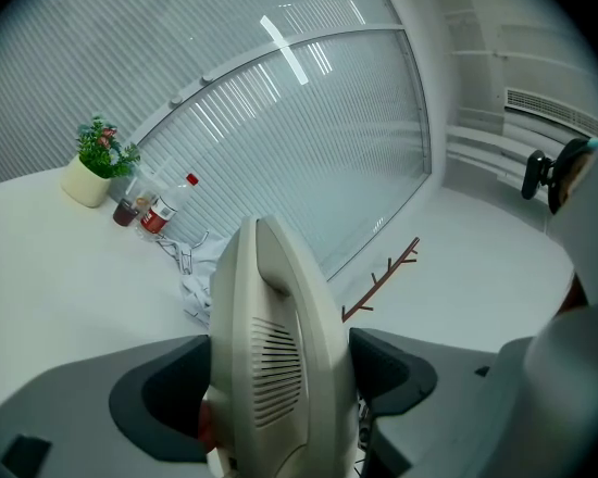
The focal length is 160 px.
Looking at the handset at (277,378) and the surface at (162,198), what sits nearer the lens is the handset at (277,378).
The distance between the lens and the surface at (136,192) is 28.2 cm.
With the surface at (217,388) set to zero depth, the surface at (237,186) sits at 46.2 cm.
